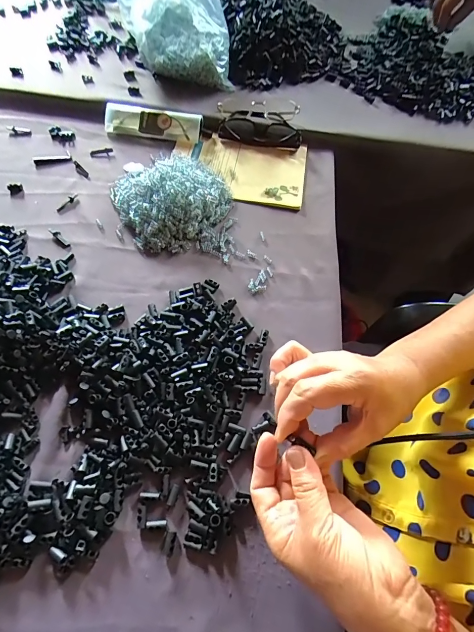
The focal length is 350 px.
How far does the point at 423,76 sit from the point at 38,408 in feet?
2.654

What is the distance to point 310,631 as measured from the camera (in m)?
0.292

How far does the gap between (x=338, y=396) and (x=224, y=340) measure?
0.171 meters

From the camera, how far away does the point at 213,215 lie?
0.483m

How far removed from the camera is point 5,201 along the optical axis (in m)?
0.493

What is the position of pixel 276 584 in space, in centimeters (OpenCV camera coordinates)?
(3.4, 23.4, 30.3)

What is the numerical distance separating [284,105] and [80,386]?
523 mm

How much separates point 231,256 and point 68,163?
30.4cm

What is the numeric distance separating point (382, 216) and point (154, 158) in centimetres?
44.9

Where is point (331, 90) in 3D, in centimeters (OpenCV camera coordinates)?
(17.4, -41.7, 64.2)

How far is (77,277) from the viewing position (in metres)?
0.437

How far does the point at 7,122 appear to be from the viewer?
0.580 meters

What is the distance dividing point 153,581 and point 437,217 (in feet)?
2.397

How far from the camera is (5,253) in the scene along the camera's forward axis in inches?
17.52

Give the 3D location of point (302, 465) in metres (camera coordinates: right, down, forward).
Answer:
(0.049, 0.112, 0.259)

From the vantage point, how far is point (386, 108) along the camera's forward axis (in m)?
0.617

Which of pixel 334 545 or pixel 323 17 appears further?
pixel 323 17

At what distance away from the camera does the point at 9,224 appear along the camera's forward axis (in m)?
0.473

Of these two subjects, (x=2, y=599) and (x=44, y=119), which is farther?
(x=44, y=119)

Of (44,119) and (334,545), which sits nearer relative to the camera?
(334,545)

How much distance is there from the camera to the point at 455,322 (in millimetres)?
341

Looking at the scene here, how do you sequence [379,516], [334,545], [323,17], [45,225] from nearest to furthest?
[334,545]
[379,516]
[45,225]
[323,17]

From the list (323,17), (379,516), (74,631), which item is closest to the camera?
(74,631)
